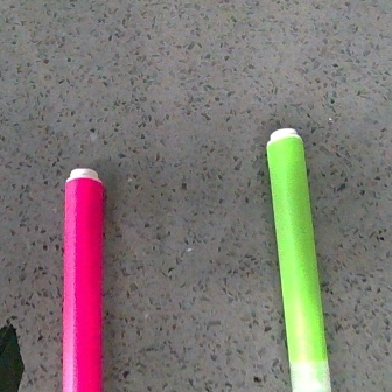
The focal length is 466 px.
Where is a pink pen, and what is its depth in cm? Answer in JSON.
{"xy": [84, 325], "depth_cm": 18.0}
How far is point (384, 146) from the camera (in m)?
0.203
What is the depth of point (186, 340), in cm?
18.9
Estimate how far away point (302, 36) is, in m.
0.216
